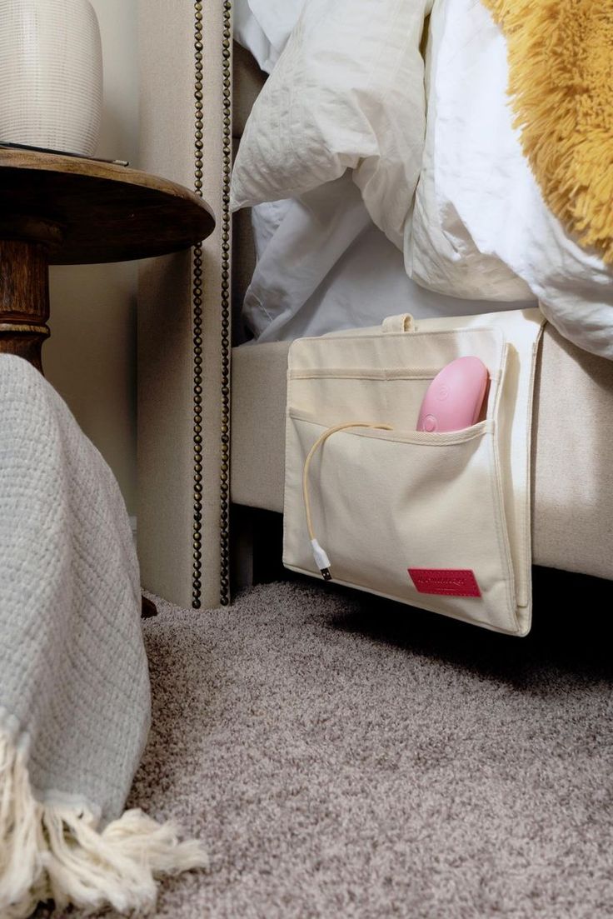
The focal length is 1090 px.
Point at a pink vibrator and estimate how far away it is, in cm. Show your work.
Position in the image: (454, 396)
Endpoints: (428, 430), (480, 360)
Apparent size = sqrt((480 - 428)^2 + (430 - 360)^2) = 87 px
True size ≈ 9.2 cm
Depth = focal length * true size / apparent size = 1090 * 9.2 / 87 = 115.3 cm
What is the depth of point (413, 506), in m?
1.199
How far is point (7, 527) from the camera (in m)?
0.917
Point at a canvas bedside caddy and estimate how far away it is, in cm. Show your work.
Position in the image: (413, 474)
Endpoints: (385, 320), (449, 615)
Apparent size = sqrt((449 - 385)^2 + (615 - 320)^2) = 302 px
True size ≈ 33.4 cm
Depth = focal length * true size / apparent size = 1090 * 33.4 / 302 = 120.5 cm
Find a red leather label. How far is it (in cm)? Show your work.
Position in the image: (445, 581)
Endpoints: (411, 576), (478, 586)
Apparent size = sqrt((478 - 411)^2 + (586 - 576)^2) = 68 px
True size ≈ 7.2 cm
Depth = focal length * true size / apparent size = 1090 * 7.2 / 68 = 115.4 cm
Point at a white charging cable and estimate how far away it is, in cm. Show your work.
Position in the image: (316, 447)
Endpoints: (322, 577), (343, 425)
Apparent size = sqrt((343 - 322)^2 + (577 - 425)^2) = 153 px
True size ≈ 18.3 cm
Depth = focal length * true size / apparent size = 1090 * 18.3 / 153 = 130.4 cm
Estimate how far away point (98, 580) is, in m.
0.996
